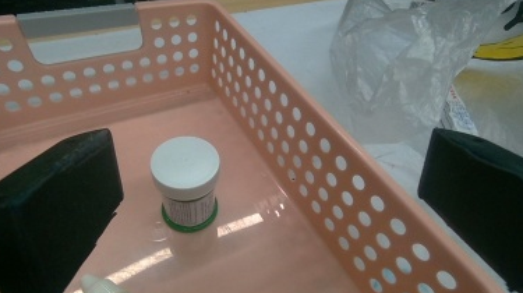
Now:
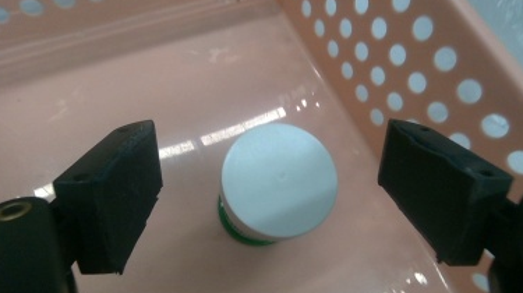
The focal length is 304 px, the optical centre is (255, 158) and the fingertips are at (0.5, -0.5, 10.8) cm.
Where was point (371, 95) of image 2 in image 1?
[264, 134]
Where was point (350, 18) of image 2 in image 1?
[246, 91]
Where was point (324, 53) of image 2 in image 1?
[240, 116]
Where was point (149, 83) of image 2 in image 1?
[125, 138]
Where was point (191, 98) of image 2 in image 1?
[151, 146]
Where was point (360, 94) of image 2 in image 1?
[260, 135]
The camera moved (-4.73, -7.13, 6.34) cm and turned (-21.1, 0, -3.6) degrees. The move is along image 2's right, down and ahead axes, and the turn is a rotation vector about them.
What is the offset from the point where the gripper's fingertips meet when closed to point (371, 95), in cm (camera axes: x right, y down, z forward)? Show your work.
In image 1: (264, 134)
Lens distortion: small
Without the rotation = (264, 134) rotated by (21.1, 0, 3.6) degrees = (270, 13)
Disparity in x = 270 − 371 = -101 px
Pixels from centre = 270 − 255 = 15 px
Depth = (focal length × move right − pixels from centre × move ahead) / disparity = (304 × (-4.73) − 15 × 6.34) / (-101) = (-1437.92 − 95.1) / (-101) = -1533.02 / (-101) = 15.2 cm
Right of the camera = (x − centre x) × depth / focal length = (371 − 255) × 15.2 / 304 = 5.8 cm
Down from the camera = (y − centre y) × depth / focal length = (95 − 158) × 15.2 / 304 = -3.1 cm
From the fingertips = (right, down, depth) − fingertips = (5.8, -3.1, 15.2) − (0.5, -0.5, 10.8) = (5.3, -2.6, 4.4) cm
Is that point where the fingertips would close? no
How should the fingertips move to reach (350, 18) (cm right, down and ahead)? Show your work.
In image 1: (246, 91)
Lens distortion: small
Without the rotation = (246, 91) rotated by (21.1, 0, 3.6) degrees = (253, -44)
Disparity in x = 253 − 350 = -97 px
Pixels from centre = 253 − 255 = -2 px
Depth = (focal length × move right − pixels from centre × move ahead) / disparity = (304 × (-4.73) − (-2) × 6.34) / (-97) = (-1437.92 − (-12.68)) / (-97) = -1425.24 / (-97) = 14.7 cm
Right of the camera = (x − centre x) × depth / focal length = (350 − 255) × 14.7 / 304 = 4.6 cm
Down from the camera = (y − centre y) × depth / focal length = (18 − 158) × 14.7 / 304 = -6.8 cm
From the fingertips = (right, down, depth) − fingertips = (4.6, -6.8, 14.7) − (0.5, -0.5, 10.8) = (4.1, -6.3, 3.9) cm
Is that point where the fingertips would close? no
